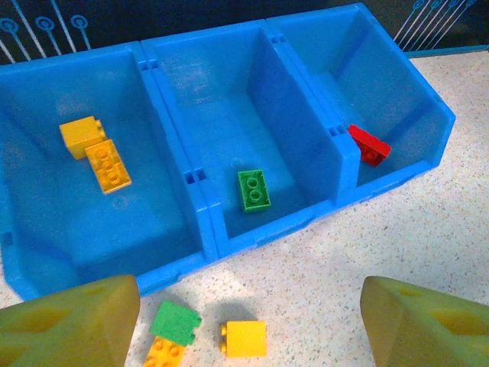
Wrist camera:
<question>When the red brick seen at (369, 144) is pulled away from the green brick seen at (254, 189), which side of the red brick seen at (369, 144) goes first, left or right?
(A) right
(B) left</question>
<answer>(A)</answer>
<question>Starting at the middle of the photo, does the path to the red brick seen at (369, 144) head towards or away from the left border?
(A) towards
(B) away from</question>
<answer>(B)</answer>
